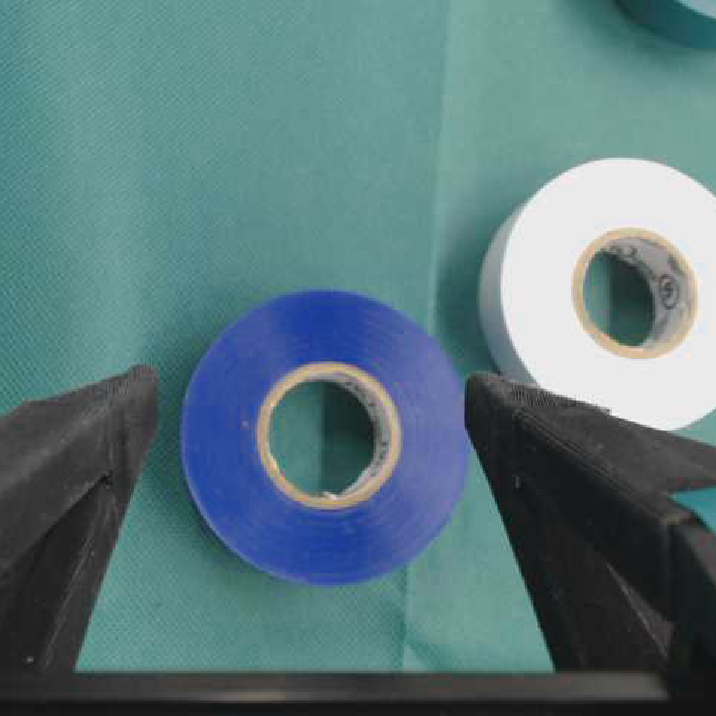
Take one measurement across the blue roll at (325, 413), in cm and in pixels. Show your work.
True span ≈ 7.0 cm
Edges: (325, 291), (325, 583)
Apparent span = 583 - 291 = 292 px
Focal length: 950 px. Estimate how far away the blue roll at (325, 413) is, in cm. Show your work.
Distance from the camera = focal length * true span / apparent span = 950 * 7.0 / 292 = 22.8 cm
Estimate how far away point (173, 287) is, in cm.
24.8
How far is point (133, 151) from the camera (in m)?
0.252
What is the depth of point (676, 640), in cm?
9.6
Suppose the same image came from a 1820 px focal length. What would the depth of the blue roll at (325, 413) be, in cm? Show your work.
Distance from the camera = focal length * true span / apparent span = 1820 * 7.0 / 292 = 43.6 cm
